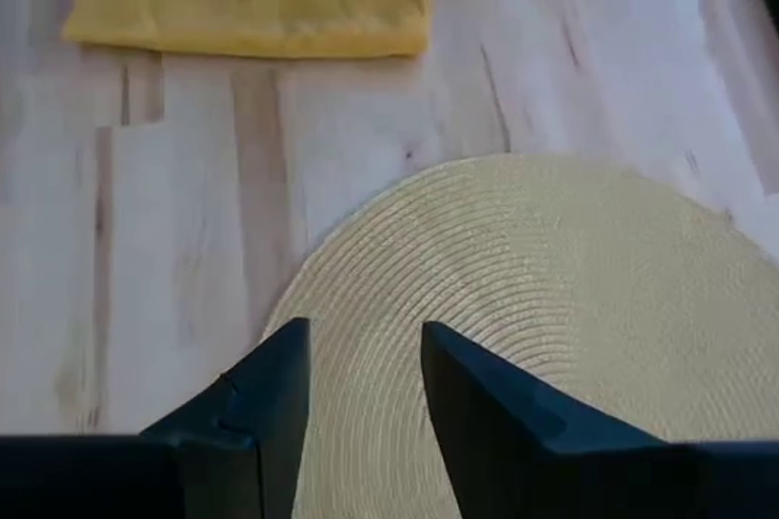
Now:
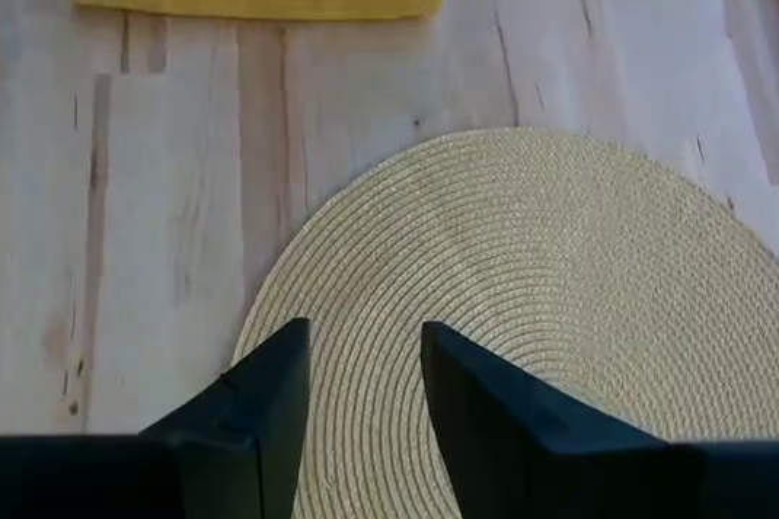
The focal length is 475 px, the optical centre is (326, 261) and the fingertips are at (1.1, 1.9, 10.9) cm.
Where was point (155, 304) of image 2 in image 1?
[162, 348]
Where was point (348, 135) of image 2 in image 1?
[344, 173]
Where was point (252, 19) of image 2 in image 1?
[244, 57]
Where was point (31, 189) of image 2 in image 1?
[40, 242]
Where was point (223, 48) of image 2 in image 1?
[218, 90]
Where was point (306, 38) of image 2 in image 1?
[297, 74]
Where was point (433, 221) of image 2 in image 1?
[432, 250]
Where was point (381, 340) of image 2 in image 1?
[386, 373]
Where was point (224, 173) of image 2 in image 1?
[225, 216]
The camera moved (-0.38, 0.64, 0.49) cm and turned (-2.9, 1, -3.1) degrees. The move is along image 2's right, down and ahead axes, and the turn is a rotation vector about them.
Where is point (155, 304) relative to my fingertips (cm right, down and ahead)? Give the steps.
Same point in image 1: (162, 348)
Lens distortion: small
Corrected for the turn = (162, 348) rotated by (2.9, -1, 3.1) degrees = (150, 315)
Disparity in y = 315 - 304 = 11 px
Pixels from centre = 315 - 261 = 54 px
Depth = (focal length * move down - pixels from centre * move ahead) / disparity = (475 * 0.64 - 54 * 0.49) / 11 = (304 - 26.46) / 11 = 277.54 / 11 = 25.2 cm
Right of the camera = (x - centre x) * depth / focal length = (155 - 326) * 25.2 / 475 = -9.1 cm
Down from the camera = (y - centre y) * depth / focal length = (304 - 261) * 25.2 / 475 = 2.3 cm
Offset = (right, down, depth) - fingertips = (-9.1, 2.3, 25.2) - (1.1, 1.9, 10.9) = (-10.2, 0.4, 14.3) cm
Between the fingers? no
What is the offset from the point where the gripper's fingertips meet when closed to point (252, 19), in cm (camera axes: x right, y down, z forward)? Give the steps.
Same point in image 1: (244, 57)
Lens distortion: small
Corrected for the turn = (244, 57) rotated by (2.9, -1, 3.1) degrees = (246, 23)
Disparity in x = 246 - 252 = -6 px, too small to triangulate
Depth by eye ~ 30.0 cm
Right of the camera = (x - centre x) * depth / focal length = (252 - 326) * 30.0 / 475 = -4.7 cm
Down from the camera = (y - centre y) * depth / focal length = (19 - 261) * 30.0 / 475 = -15.3 cm
Offset = (right, down, depth) - fingertips = (-4.7, -15.3, 30.0) - (1.1, 1.9, 10.9) = (-5.8, -17.2, 19.1) cm
Between the fingers? no
